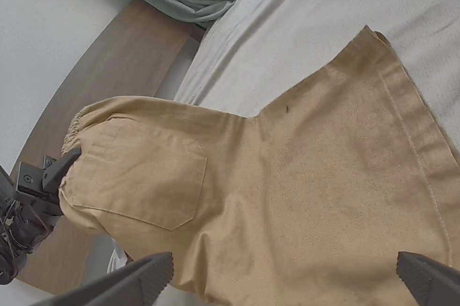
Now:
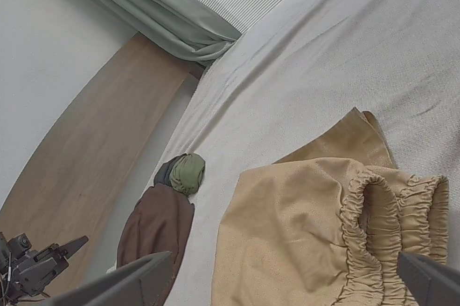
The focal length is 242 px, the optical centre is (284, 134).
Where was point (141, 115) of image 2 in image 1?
[142, 79]
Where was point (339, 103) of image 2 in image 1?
[349, 33]
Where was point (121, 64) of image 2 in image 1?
[119, 30]
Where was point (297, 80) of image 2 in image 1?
[302, 21]
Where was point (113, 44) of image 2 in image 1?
[110, 10]
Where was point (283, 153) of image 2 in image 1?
[289, 85]
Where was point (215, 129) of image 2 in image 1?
[217, 82]
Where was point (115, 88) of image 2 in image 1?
[115, 53]
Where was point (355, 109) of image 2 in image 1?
[366, 28]
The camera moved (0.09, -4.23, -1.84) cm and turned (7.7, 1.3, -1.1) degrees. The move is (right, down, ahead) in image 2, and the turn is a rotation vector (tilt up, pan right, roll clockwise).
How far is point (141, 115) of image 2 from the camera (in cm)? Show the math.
In image 1: (142, 79)
Lens distortion: too large to triangulate
Depth by eye ≈ 106.7 cm
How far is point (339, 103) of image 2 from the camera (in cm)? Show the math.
In image 1: (349, 33)
Lens distortion: too large to triangulate
Depth by eye ≈ 31.0 cm
